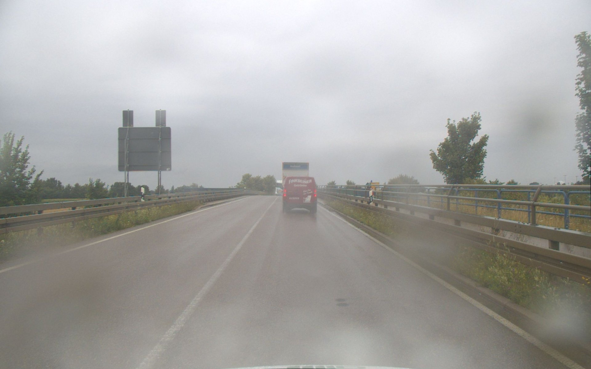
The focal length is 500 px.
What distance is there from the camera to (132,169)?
93.1ft

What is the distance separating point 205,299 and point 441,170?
102 feet

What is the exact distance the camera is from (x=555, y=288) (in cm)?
630

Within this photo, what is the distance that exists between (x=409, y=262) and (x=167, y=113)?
2179 cm

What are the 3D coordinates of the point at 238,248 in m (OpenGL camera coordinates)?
(-1.42, -1.48, -11.47)

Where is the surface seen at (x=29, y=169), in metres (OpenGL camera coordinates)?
(-14.49, 0.62, -26.61)

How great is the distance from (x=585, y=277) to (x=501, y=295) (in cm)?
119

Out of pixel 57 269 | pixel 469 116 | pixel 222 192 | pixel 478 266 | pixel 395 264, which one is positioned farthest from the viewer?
pixel 222 192

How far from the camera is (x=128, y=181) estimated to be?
28211 millimetres

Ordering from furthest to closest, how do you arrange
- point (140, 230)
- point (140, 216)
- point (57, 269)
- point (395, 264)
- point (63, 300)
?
point (140, 216)
point (140, 230)
point (395, 264)
point (57, 269)
point (63, 300)

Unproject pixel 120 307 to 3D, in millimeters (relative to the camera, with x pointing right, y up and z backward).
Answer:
(-2162, -1439, -5972)

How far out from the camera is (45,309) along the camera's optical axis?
594cm

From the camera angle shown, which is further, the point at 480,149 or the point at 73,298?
the point at 480,149

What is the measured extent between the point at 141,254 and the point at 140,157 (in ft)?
62.7

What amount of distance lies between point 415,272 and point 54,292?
5753 mm

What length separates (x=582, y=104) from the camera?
15.5m

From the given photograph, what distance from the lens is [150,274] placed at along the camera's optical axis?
821 centimetres

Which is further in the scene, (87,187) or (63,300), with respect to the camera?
(87,187)

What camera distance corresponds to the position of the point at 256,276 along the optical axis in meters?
8.14

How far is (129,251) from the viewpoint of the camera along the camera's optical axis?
11.2 m

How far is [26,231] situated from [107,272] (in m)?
4.60

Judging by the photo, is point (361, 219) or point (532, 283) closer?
point (532, 283)

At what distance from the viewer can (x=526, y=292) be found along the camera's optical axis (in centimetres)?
630
